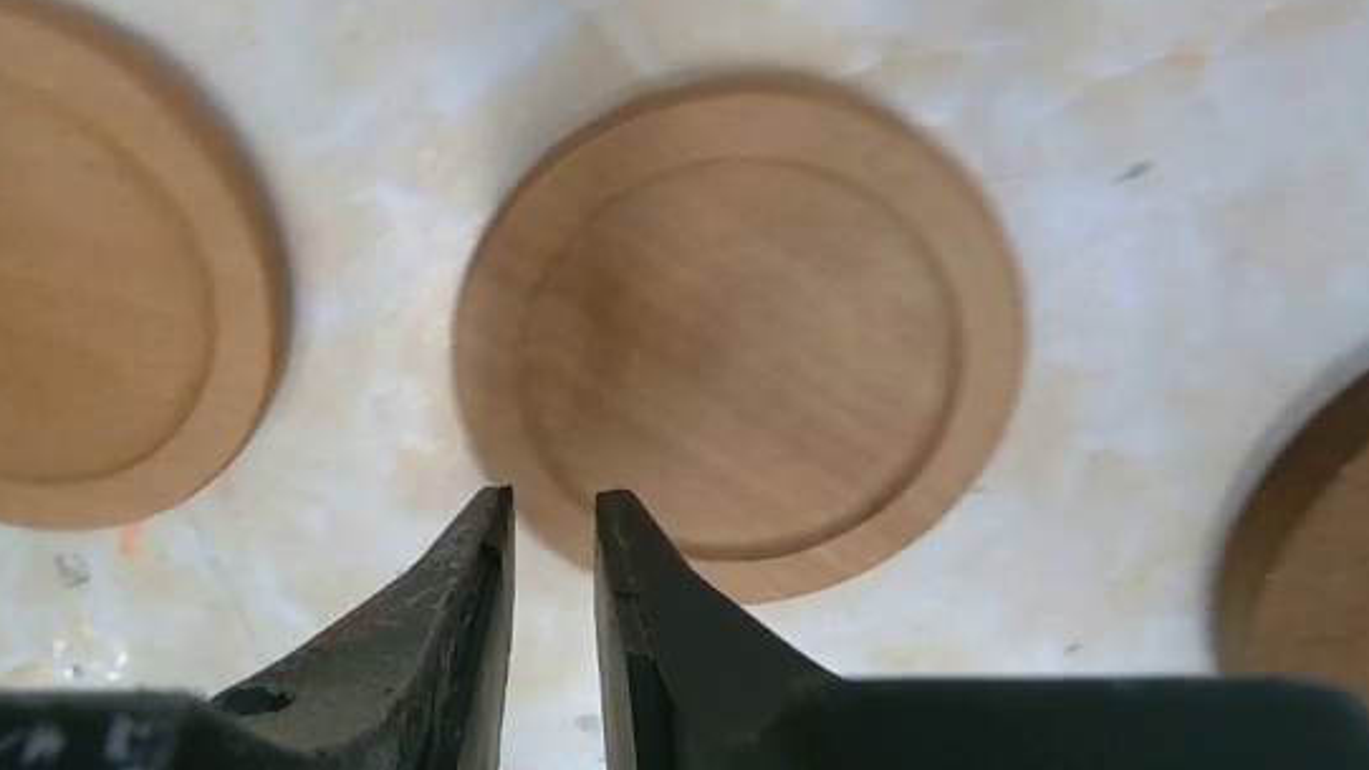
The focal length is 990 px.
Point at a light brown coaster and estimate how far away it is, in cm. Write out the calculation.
Location: (743, 304)
Endpoints: (470, 270), (1014, 395)
Span in the image = sqrt((1014 - 470)^2 + (395 - 270)^2) = 558 px
Real span ≈ 8.8 cm
Distance = focal length * real span / span in the image = 990 * 8.8 / 558 = 15.6 cm
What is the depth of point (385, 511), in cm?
17.7
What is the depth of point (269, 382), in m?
0.161
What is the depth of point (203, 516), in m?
0.179
